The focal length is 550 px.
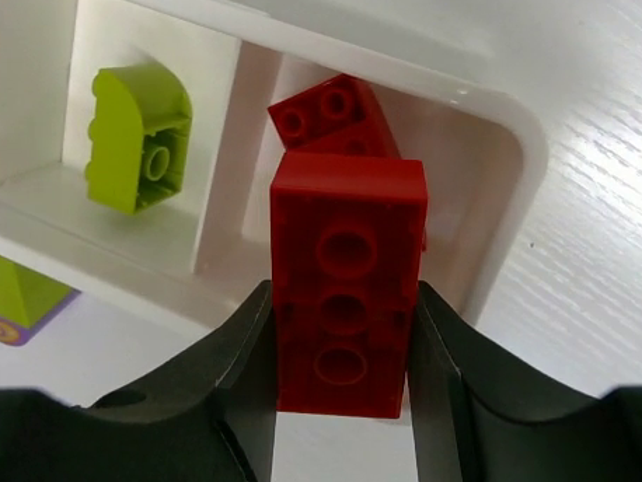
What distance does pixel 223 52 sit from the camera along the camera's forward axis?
199 mm

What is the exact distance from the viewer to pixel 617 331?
19.3cm

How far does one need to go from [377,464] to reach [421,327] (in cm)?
15.8

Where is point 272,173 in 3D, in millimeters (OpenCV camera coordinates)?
(-18, -26, 208)

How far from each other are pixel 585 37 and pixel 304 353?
12.9cm

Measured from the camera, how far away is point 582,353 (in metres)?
0.200

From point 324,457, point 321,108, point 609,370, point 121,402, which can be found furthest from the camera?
point 324,457

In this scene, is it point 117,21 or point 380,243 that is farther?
point 117,21

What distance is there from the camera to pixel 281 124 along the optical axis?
17.7 cm

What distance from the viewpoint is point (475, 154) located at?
0.607 ft

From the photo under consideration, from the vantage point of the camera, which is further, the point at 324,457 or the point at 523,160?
the point at 324,457

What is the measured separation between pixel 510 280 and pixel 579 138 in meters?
0.056

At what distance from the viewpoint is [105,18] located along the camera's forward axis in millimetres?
210

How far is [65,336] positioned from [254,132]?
15.7cm

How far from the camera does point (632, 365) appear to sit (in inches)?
7.68

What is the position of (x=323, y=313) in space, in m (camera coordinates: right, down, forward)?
(0.001, 0.016, 0.128)

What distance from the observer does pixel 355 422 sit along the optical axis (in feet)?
0.794

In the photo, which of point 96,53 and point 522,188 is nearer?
point 522,188

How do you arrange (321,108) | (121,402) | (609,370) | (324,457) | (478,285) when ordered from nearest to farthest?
(121,402)
(478,285)
(321,108)
(609,370)
(324,457)

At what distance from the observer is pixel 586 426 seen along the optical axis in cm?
4.1

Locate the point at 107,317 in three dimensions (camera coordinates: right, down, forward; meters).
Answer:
(-0.100, 0.036, 0.266)

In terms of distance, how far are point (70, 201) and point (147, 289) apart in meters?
0.059

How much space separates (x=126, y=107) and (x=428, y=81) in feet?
0.345
